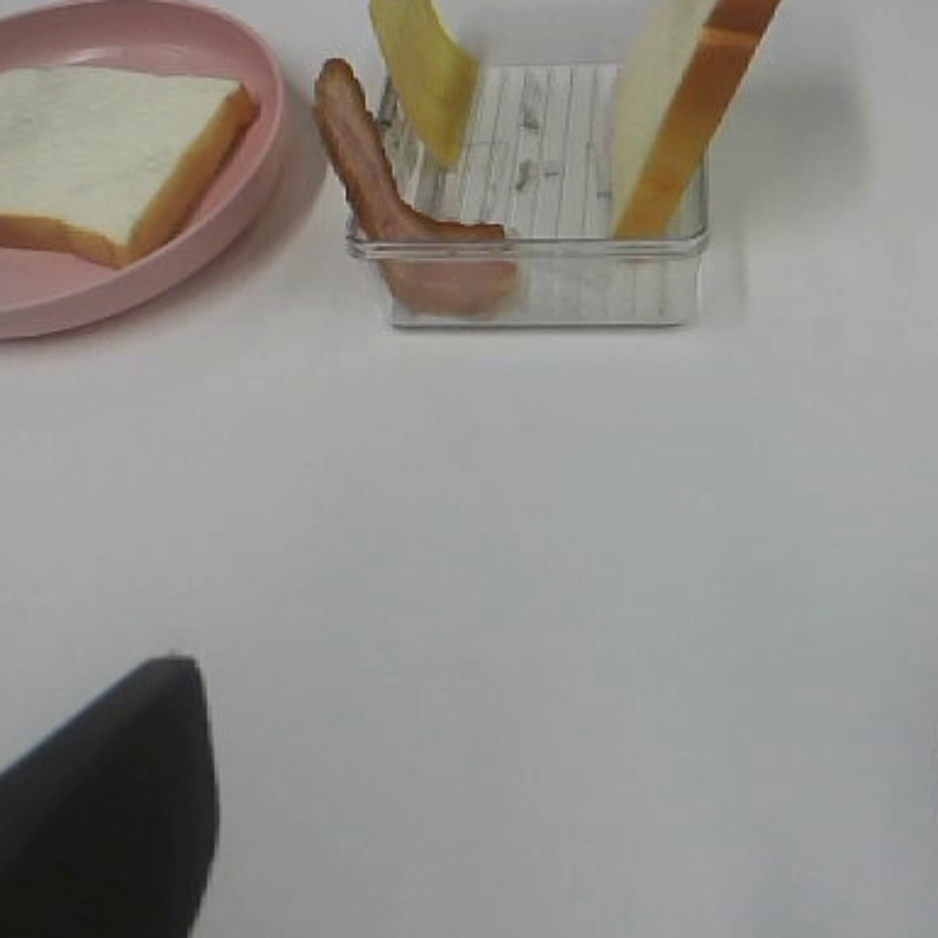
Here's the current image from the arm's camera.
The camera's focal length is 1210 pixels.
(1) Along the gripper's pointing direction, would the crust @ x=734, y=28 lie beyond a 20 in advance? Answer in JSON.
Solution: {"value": false}
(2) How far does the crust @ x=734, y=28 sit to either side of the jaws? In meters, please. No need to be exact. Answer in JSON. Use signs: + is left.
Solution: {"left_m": -0.07}
